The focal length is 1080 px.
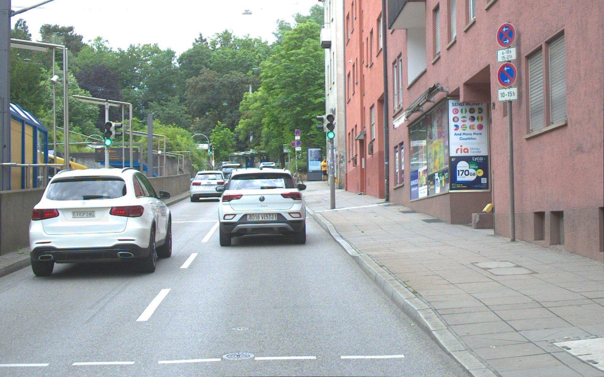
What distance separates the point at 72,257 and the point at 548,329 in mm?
7818

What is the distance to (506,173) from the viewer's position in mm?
19989

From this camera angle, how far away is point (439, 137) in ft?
92.2

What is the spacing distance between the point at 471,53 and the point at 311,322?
43.9 feet

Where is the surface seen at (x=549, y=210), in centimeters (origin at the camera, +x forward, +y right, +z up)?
(1683, 390, -40)

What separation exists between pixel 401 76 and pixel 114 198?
21.2 metres

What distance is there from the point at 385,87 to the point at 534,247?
23499mm

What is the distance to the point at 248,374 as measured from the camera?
8.40 meters

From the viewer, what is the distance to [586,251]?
14874 mm

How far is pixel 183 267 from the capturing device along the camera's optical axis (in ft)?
58.6

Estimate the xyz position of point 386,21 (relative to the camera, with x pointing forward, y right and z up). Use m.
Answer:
(40.24, 3.22, 6.06)

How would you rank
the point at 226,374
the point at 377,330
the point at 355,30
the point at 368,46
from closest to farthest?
the point at 226,374 → the point at 377,330 → the point at 368,46 → the point at 355,30

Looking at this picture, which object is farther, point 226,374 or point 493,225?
point 493,225

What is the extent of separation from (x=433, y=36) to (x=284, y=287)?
18.6 m

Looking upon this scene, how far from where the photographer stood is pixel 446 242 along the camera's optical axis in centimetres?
2024

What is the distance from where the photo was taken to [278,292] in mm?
13893

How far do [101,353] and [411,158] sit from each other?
25180 millimetres

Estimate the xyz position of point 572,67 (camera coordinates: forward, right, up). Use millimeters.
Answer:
(15823, 3996, 1708)

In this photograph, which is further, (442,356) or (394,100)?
(394,100)

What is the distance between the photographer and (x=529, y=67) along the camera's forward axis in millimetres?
18164

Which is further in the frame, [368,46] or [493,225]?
[368,46]

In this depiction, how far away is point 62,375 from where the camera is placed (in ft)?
28.3

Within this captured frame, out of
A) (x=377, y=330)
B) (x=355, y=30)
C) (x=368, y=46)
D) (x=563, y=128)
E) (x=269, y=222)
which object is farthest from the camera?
(x=355, y=30)
